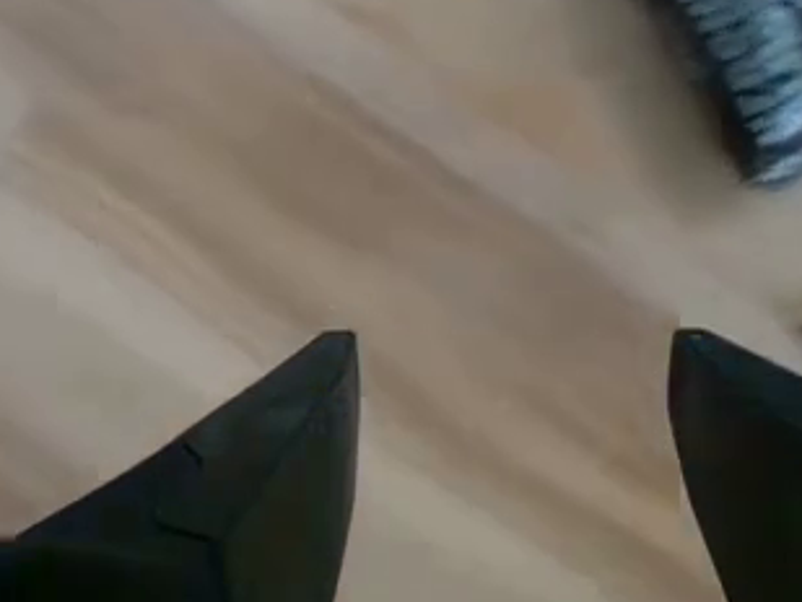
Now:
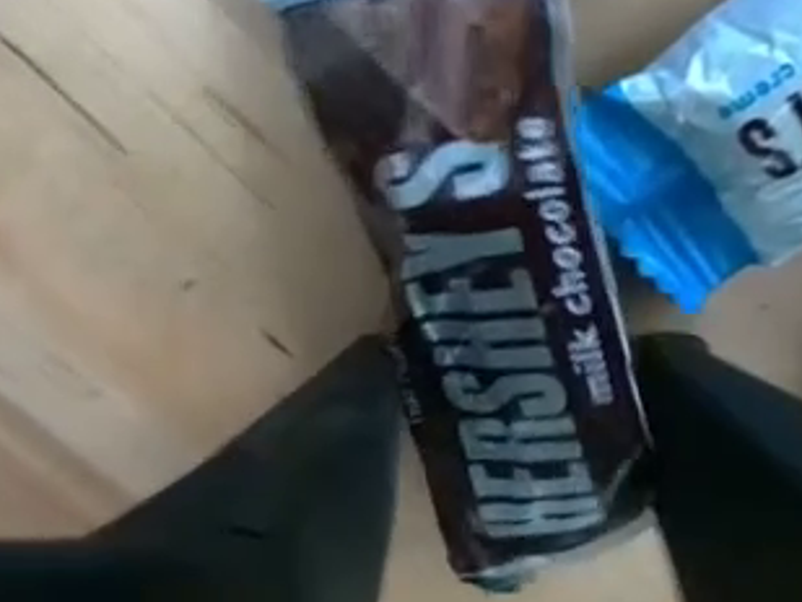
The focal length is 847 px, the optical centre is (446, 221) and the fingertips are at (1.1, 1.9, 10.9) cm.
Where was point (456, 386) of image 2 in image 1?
[716, 43]
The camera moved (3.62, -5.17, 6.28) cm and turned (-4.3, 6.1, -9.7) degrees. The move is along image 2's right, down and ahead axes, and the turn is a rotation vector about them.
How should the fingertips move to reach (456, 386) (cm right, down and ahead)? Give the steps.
Same point in image 1: (716, 43)
Lens distortion: small
Without the rotation = (716, 43) rotated by (4.3, -6.1, 9.7) degrees = (654, 22)
Shift in y = 22 - 386 = -364 px
Pixels from centre = 22 - 221 = -199 px
Depth = (focal length * move down - pixels from centre * move ahead) / shift = (847 * (-5.17) - (-199) * 6.28) / (-364) = (-4378.99 - (-1249.72)) / (-364) = -3129.27 / (-364) = 8.6 cm
Right of the camera = (x - centre x) * depth / focal length = (456 - 446) * 8.6 / 847 = 0.1 cm
Down from the camera = (y - centre y) * depth / focal length = (386 - 221) * 8.6 / 847 = 1.7 cm
From the fingertips = (right, down, depth) - fingertips = (0.1, 1.7, 8.6) - (1.1, 1.9, 10.9) = (-1.0, -0.2, -2.3) cm
Between the fingers? yes
